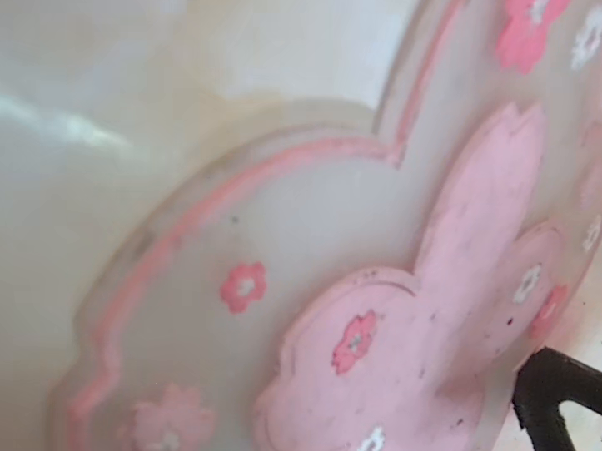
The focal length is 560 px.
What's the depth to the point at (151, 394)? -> I'd say 6.7 centimeters.
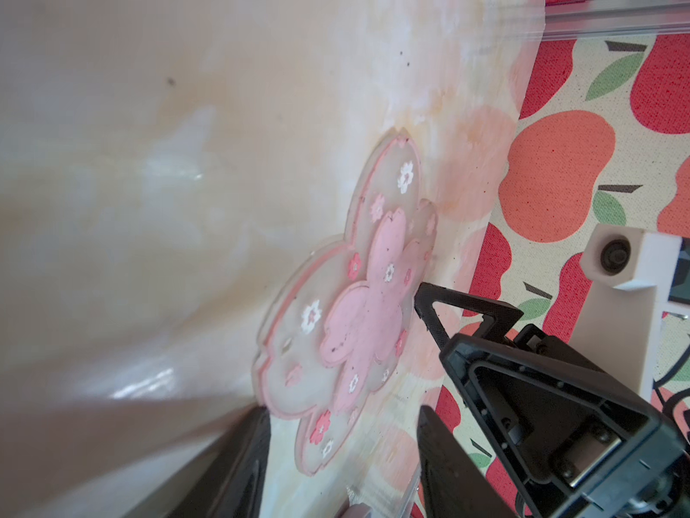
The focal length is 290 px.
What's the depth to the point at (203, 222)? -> I'd say 6.1 centimeters.
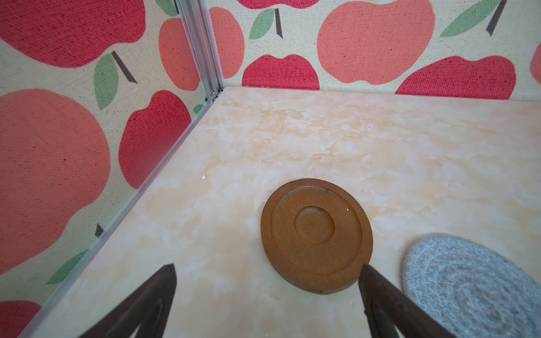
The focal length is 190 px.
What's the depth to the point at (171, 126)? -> I'd say 37.4 centimeters.
